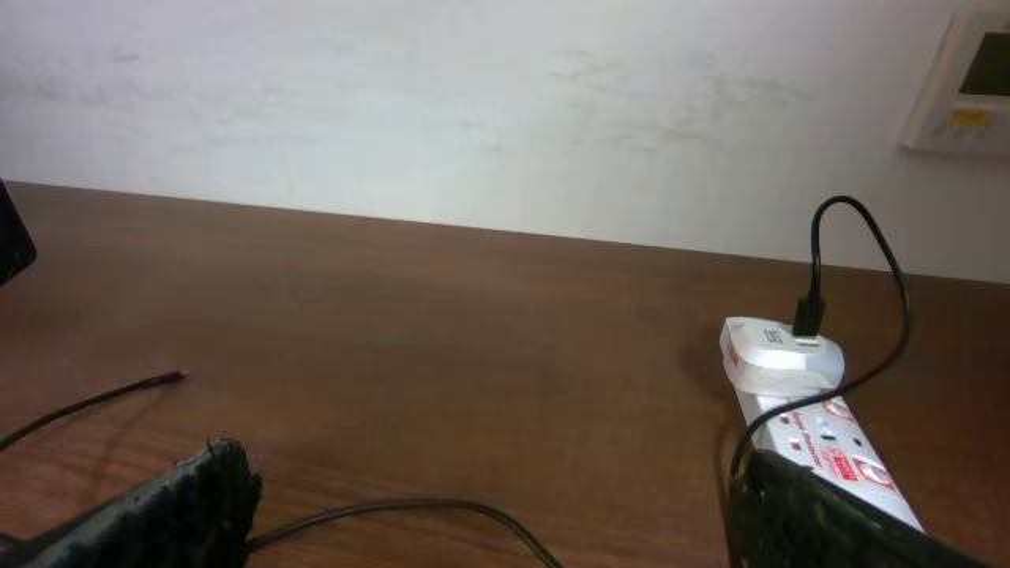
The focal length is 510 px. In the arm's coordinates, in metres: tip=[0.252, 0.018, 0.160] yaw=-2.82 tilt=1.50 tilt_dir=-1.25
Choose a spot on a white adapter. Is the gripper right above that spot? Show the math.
White adapter: at (780, 365)
Spot straight below the gripper: below the image
Error right in the image ~ 0.186 m
Error up in the image ~ 0.201 m
Image right, in the arm's axes = (cos(yaw), sin(yaw)) = (cos(-2.82), sin(-2.82)) = (-0.949, -0.316)
Image up, in the arm's axes = (-sin(yaw), cos(yaw)) = (0.316, -0.949)
Move = error right * image right + error up * image up = 0.186 * (-0.949, -0.316) + 0.201 * (0.316, -0.949) = (-0.113, -0.250) m
Target = tip + move = (0.252, 0.018) + (-0.113, -0.250) = (0.139, -0.232) m
Length of the move = sqrt((-0.113)**2 + (-0.250)**2) = 0.274 m
Lined up (within 0.02 m)? 0.274 >= 0.02, so no
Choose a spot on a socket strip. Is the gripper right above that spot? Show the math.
Socket strip: at (815, 434)
Spot straight below the gripper: below the image
Error right in the image ~ 0.197 m
Error up in the image ~ 0.163 m
Image right, in the arm's axes = (cos(yaw), sin(yaw)) = (cos(-2.82), sin(-2.82)) = (-0.949, -0.316)
Image up, in the arm's axes = (-sin(yaw), cos(yaw)) = (0.316, -0.949)
Move = error right * image right + error up * image up = 0.197 * (-0.949, -0.316) + 0.163 * (0.316, -0.949) = (-0.135, -0.217) m
Target = tip + move = (0.252, 0.018) + (-0.135, -0.217) = (0.117, -0.199) m
Length of the move = sqrt((-0.135)**2 + (-0.217)**2) = 0.256 m
Lined up (within 0.02 m)? 0.256 >= 0.02, so no
